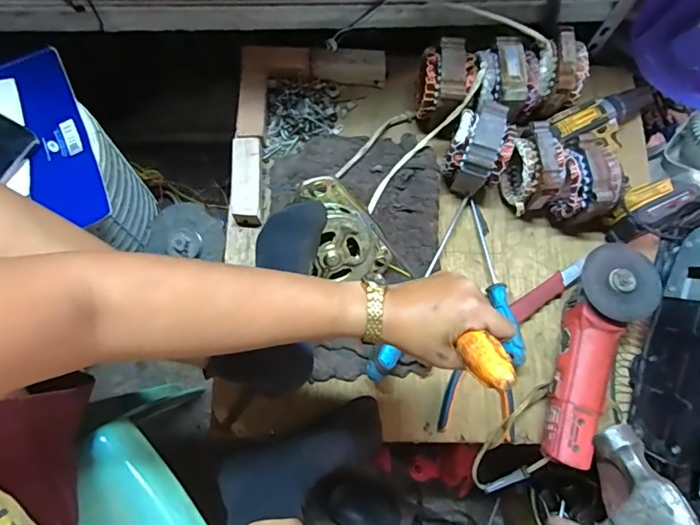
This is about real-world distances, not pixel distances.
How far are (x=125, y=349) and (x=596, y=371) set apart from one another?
538 mm

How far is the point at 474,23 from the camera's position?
736 mm

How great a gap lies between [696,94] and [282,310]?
2.689ft

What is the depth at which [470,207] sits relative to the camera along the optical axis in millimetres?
705

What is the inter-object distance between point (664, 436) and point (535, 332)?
187 millimetres

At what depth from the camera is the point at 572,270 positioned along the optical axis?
2.171 feet

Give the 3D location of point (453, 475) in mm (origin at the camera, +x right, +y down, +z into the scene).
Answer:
(191, 393, 859)

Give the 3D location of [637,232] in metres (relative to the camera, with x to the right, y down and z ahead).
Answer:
(0.392, -0.041, 0.635)

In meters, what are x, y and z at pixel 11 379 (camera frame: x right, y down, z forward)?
(-0.197, 0.068, 0.272)

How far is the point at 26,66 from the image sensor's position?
27.39 inches

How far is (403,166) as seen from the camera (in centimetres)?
68.6

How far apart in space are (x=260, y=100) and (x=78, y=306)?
1.612 feet

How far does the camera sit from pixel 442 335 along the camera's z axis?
0.375 metres

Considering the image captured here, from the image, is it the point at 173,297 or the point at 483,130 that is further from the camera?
the point at 483,130

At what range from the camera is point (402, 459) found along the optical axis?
2.857 ft

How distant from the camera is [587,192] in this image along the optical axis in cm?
61.8

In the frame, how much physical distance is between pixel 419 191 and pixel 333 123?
18.2 centimetres

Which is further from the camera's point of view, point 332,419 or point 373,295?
point 332,419

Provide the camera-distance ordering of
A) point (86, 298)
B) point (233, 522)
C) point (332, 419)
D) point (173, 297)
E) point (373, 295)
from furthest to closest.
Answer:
point (332, 419) → point (233, 522) → point (373, 295) → point (173, 297) → point (86, 298)

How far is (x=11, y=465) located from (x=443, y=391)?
480 mm

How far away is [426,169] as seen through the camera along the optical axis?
69.1 centimetres

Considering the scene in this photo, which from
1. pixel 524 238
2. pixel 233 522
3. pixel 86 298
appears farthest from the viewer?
pixel 524 238
